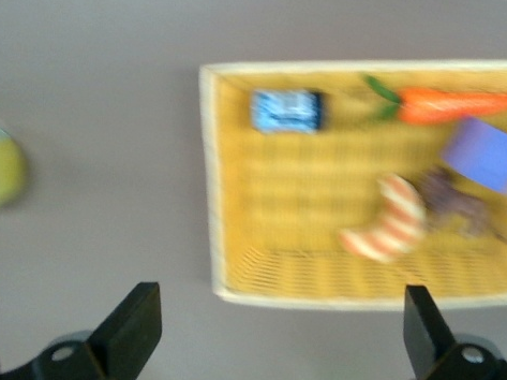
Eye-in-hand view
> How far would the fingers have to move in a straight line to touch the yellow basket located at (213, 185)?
31.2 centimeters
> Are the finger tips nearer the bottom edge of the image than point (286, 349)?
no
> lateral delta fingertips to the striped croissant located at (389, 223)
10.5 centimeters to the right
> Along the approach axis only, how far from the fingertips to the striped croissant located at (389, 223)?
33.4 centimeters
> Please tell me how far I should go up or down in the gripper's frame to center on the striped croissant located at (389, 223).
7.7 centimeters down
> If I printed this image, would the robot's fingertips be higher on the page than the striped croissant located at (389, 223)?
no
